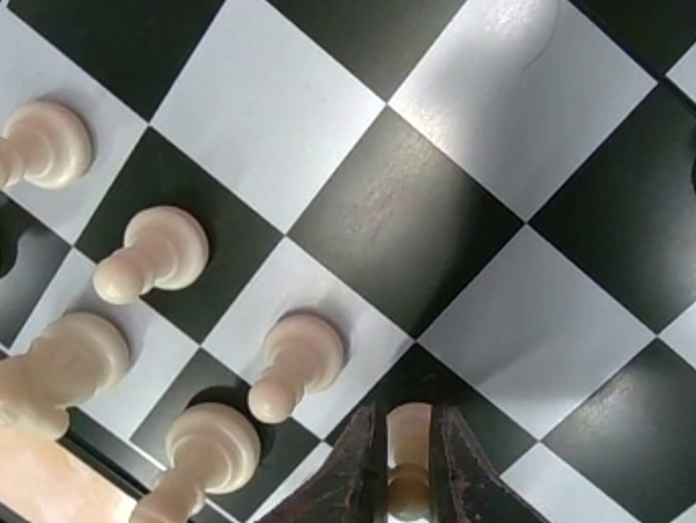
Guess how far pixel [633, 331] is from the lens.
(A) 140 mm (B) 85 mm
A
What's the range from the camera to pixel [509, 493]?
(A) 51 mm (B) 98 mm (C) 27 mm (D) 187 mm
B
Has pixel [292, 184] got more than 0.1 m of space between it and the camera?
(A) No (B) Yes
B
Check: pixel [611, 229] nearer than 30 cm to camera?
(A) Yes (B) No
A
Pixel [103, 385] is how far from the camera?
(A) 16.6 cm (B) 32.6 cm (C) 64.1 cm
A
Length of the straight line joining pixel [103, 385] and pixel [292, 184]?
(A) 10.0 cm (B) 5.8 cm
B
